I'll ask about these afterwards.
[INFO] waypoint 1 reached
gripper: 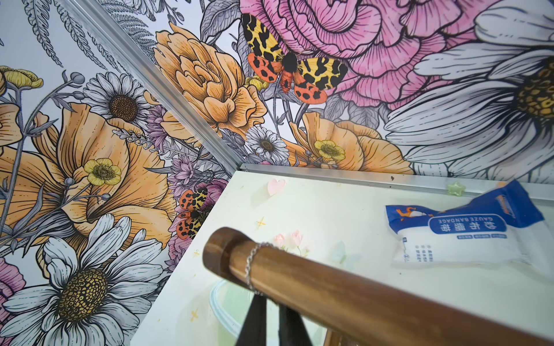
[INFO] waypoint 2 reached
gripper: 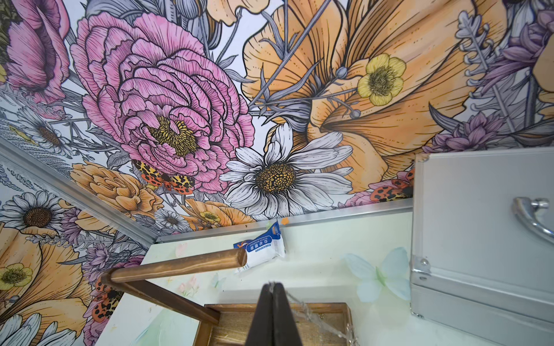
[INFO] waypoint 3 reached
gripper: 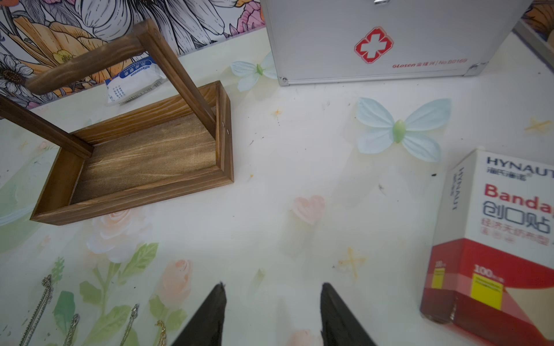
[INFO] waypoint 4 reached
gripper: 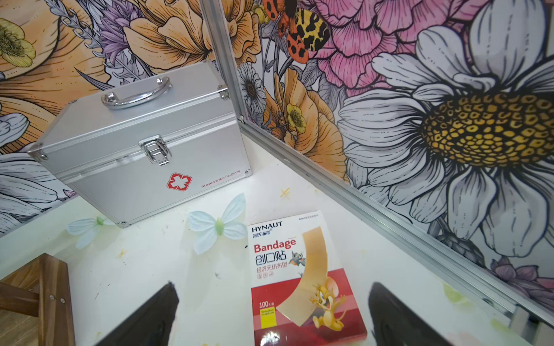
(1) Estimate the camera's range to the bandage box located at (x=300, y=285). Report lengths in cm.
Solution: Approx. 20.8 cm.
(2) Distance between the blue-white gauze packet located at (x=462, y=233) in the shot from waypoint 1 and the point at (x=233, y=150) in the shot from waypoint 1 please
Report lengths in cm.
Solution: Approx. 54.5 cm.
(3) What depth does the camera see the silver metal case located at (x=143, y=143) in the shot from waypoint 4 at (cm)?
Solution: Approx. 27.1 cm.
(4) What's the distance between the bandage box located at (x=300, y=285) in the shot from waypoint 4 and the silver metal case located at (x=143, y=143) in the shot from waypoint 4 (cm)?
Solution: Approx. 26.7 cm.
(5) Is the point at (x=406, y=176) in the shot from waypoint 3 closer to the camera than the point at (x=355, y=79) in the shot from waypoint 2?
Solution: Yes.
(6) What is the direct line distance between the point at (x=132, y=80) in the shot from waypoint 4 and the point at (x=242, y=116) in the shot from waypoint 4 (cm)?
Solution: Approx. 28.8 cm.
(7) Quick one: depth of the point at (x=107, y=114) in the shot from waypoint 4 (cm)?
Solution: Approx. 27.1 cm.
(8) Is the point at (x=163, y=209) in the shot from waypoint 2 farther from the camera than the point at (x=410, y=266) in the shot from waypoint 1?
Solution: Yes.
